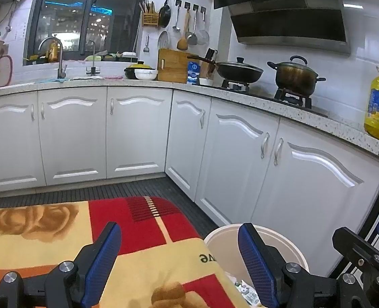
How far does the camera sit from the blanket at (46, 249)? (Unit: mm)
254 mm
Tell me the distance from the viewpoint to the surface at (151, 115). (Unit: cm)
144.2 cm
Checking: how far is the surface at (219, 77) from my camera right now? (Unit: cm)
160.0 cm
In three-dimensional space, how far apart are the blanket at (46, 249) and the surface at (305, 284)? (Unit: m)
0.355 m
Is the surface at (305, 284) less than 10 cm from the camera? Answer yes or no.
yes
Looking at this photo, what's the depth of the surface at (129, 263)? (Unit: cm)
27.2 cm
